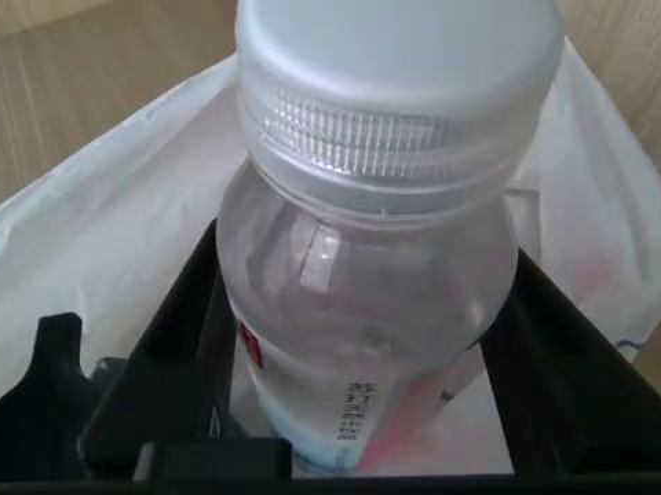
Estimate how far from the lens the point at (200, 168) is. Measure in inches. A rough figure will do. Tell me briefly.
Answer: Looking through the camera, the point at (200, 168) is about 8 in away.
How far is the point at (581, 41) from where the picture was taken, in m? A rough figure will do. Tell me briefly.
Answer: Measured from the camera, the point at (581, 41) is 0.25 m away.
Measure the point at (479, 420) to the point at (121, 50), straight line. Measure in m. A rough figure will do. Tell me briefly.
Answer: distance from the point at (479, 420) to the point at (121, 50) is roughly 0.39 m
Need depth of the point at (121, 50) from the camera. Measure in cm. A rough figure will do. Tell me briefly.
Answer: Looking through the camera, the point at (121, 50) is about 37 cm away.
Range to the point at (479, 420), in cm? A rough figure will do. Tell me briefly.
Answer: Measured from the camera, the point at (479, 420) is 20 cm away.
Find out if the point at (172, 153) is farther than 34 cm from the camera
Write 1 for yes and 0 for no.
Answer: 0
